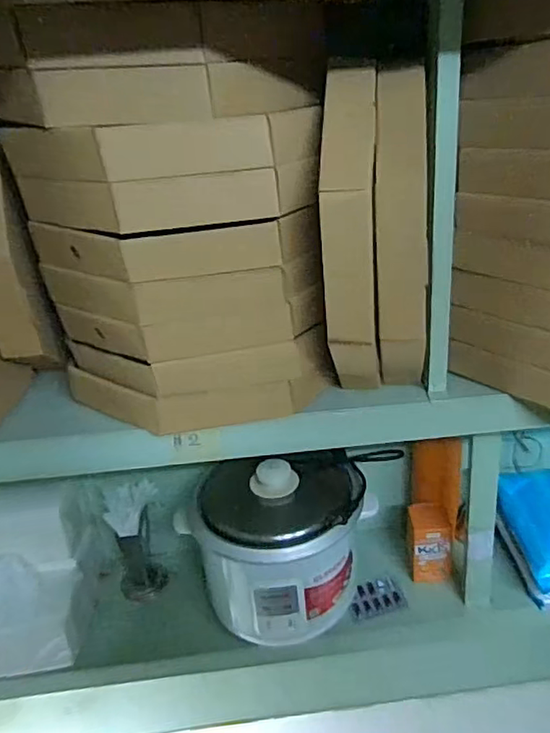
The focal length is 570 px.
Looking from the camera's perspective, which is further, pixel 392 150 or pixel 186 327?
pixel 186 327

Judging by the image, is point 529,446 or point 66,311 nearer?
point 66,311

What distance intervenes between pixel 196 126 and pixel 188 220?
0.07m

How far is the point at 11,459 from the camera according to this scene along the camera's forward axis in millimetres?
548

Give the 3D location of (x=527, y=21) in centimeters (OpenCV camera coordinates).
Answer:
(19.3, -26.5, 41.6)

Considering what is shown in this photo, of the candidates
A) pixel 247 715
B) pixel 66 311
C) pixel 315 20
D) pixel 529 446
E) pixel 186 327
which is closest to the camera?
pixel 315 20

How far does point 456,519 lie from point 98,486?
579 mm

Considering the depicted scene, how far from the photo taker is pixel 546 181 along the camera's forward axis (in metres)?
0.45

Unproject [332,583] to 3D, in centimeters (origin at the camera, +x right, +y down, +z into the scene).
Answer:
(8.3, 30.3, 79.6)

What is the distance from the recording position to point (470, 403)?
0.57m

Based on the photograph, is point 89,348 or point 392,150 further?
point 89,348

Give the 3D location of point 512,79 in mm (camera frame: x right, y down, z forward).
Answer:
(193, -234, 442)

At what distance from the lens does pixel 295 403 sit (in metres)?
0.56

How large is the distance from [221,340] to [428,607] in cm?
59.6

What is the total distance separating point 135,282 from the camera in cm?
49.1

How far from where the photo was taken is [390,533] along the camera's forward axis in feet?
3.12

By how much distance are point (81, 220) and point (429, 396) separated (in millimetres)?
360

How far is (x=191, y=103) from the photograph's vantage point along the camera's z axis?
17.30 inches

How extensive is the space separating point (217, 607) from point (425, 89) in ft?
2.48

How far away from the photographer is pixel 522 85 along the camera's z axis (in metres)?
0.44

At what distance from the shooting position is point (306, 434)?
60.7 cm

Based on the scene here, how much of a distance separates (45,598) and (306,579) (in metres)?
0.39

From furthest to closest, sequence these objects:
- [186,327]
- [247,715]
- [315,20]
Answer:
[247,715]
[186,327]
[315,20]
